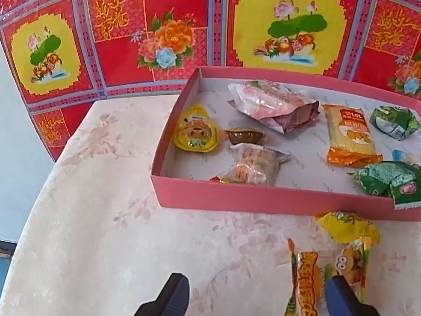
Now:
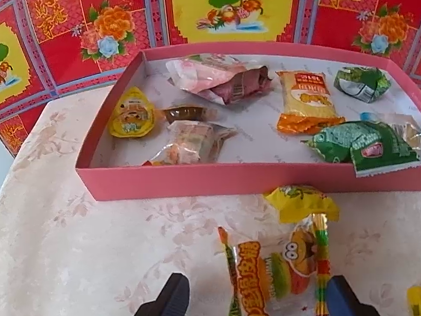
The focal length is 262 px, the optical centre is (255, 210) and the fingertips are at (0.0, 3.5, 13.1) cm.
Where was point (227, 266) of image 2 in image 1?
[290, 270]
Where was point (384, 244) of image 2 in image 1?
[409, 265]
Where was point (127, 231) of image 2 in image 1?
[194, 238]
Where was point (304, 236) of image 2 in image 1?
[354, 253]
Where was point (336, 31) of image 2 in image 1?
[376, 71]
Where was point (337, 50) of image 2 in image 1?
[375, 89]
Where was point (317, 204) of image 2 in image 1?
[365, 229]
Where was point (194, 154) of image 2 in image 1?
[261, 176]
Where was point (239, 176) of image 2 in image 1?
[299, 200]
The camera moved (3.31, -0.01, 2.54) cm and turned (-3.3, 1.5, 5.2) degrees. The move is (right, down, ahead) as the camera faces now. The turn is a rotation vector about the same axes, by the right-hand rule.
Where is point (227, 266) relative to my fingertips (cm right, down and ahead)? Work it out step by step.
Same point in image 1: (290, 270)
Lens distortion: small
Without the rotation = (290, 270) rotated by (3.3, -1.5, -5.2) degrees = (287, 251)
Disparity in x = 287 - 227 = 60 px
Pixels from centre = 287 - 255 = 32 px
Depth = (focal length · move right - pixels from centre · move ahead) / disparity = (262 · 3.31 - 32 · 2.54) / 60 = (867.22 - 81.28) / 60 = 785.94 / 60 = 13.1 cm
Right of the camera = (x - centre x) · depth / focal length = (227 - 255) · 13.1 / 262 = -1.4 cm
Down from the camera = (y - centre y) · depth / focal length = (266 - 210) · 13.1 / 262 = 2.8 cm
Offset = (right, down, depth) - fingertips = (-1.4, 2.8, 13.1) - (0.0, 3.5, 13.1) = (-1.4, -0.7, 0.0) cm
Between the fingers? yes
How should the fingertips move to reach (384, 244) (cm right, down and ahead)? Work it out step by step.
Same point in image 1: (409, 265)
Lens distortion: too large to triangulate
Depth by eye ≈ 14.6 cm
Right of the camera ≈ 7.9 cm
Down from the camera ≈ 2.1 cm
Offset = (right, down, depth) - fingertips = (7.9, 2.1, 14.6) - (0.0, 3.5, 13.1) = (7.9, -1.4, 1.5) cm
Between the fingers? no
